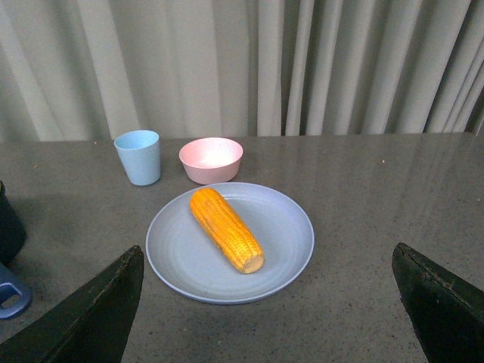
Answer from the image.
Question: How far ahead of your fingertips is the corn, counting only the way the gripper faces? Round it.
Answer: 23 centimeters.

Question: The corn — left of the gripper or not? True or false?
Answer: True.

